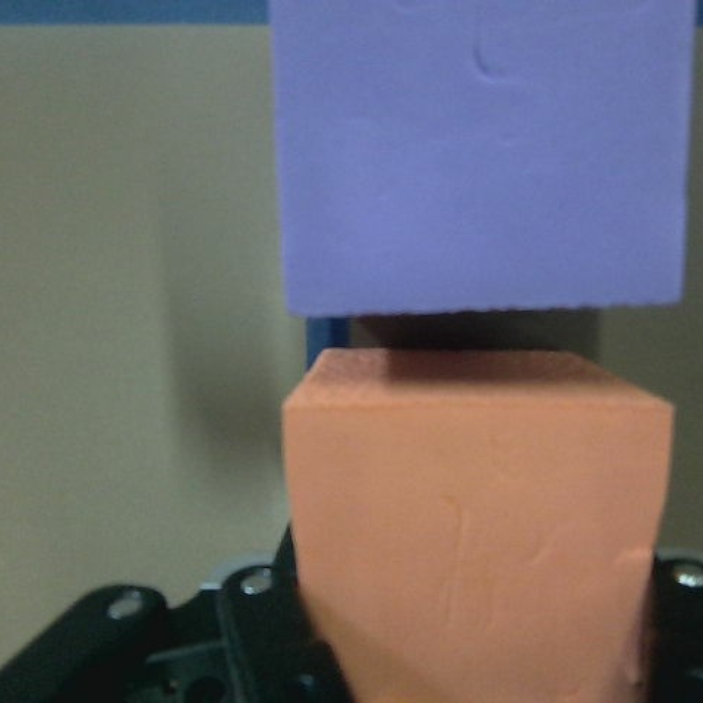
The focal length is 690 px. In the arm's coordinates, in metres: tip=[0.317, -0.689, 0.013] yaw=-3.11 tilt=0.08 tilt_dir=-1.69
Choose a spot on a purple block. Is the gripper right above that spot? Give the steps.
Purple block: at (485, 153)
Going straight down, the gripper lands at: (453, 515)
Offset right in the image ≈ 0.001 m
Offset up in the image ≈ 0.074 m
Image right, in the arm's axes = (cos(yaw), sin(yaw)) = (cos(-3.11), sin(-3.11)) = (-1.000, -0.032)
Image up, in the arm's axes = (-sin(yaw), cos(yaw)) = (0.032, -1.000)
Move = offset right × image right + offset up × image up = 0.001 × (-1.000, -0.032) + 0.074 × (0.032, -1.000) = (0.001, -0.074) m
New position = tip + move = (0.317, -0.689) + (0.001, -0.074) = (0.318, -0.763) m
Length of the move = √(0.001² + (-0.074)²) = 0.074 m
Lined up (within 0.02 m)? 0.074 ≥ 0.02, so no
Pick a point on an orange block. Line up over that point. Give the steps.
Orange block: at (478, 491)
Going straight down, the gripper lands at: (453, 515)
Offset right in the image ≈ 0.001 m
Offset up in the image ≈ 0.023 m
Image right, in the arm's axes = (cos(yaw), sin(yaw)) = (cos(-3.11), sin(-3.11)) = (-1.000, -0.032)
Image up, in the arm's axes = (-sin(yaw), cos(yaw)) = (0.032, -1.000)
Move = offset right × image right + offset up × image up = 0.001 × (-1.000, -0.032) + 0.023 × (0.032, -1.000) = (0.000, -0.023) m
New position = tip + move = (0.317, -0.689) + (0.000, -0.023) = (0.317, -0.712) m
Length of the move = √(0.000² + (-0.023)²) = 0.023 m
Lined up before the move (within 0.02 m)? 0.023 ≥ 0.02, so no
